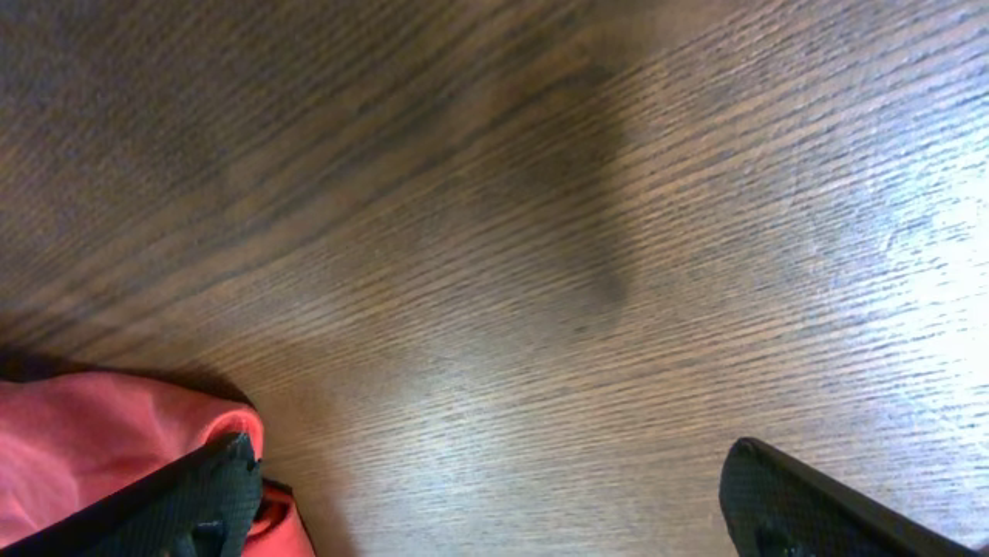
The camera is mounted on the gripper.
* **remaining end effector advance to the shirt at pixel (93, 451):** 79 mm
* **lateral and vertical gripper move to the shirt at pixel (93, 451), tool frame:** Left by 159 mm, down by 75 mm
